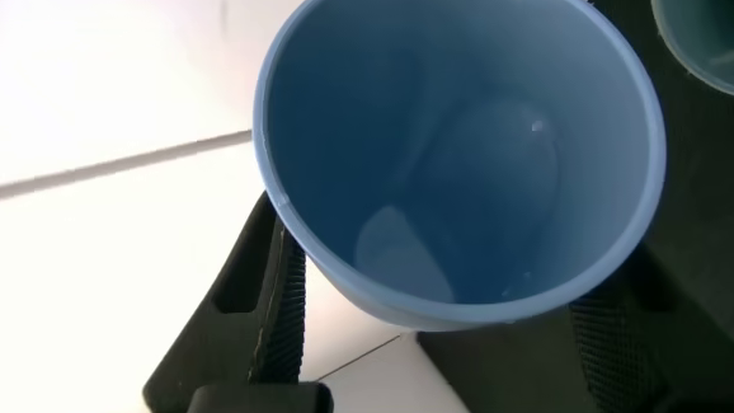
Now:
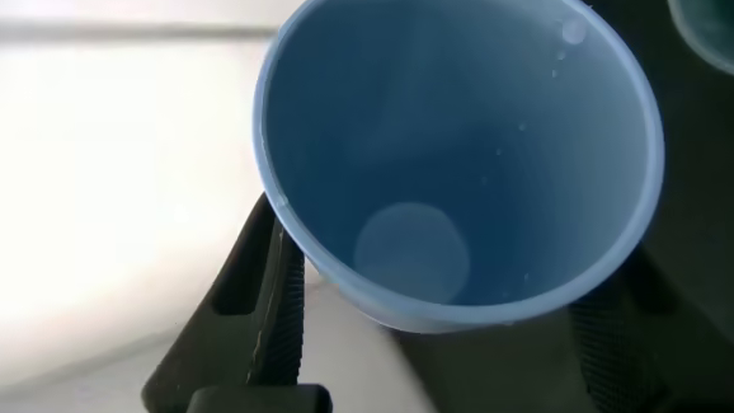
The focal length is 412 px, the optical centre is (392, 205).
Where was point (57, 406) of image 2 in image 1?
out of view
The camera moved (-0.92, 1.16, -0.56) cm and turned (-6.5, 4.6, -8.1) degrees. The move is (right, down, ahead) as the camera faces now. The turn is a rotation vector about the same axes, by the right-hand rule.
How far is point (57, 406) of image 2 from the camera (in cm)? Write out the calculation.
In image 1: out of view, so can't triangulate
Depth by eye ≈ 45.4 cm
